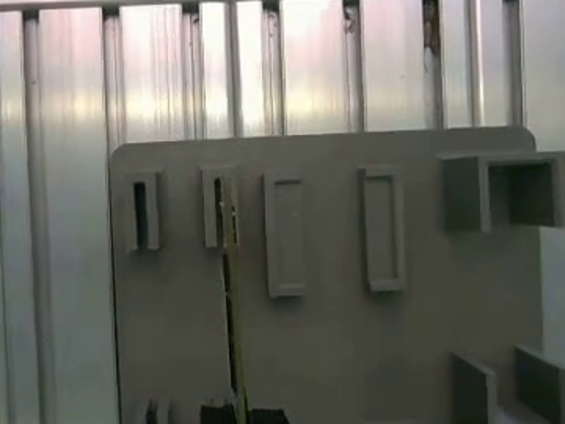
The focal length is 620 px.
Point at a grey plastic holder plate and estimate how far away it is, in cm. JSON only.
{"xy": [382, 286], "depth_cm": 29.0}
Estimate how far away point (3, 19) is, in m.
0.31
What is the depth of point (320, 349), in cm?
30.1
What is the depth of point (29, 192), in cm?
31.0
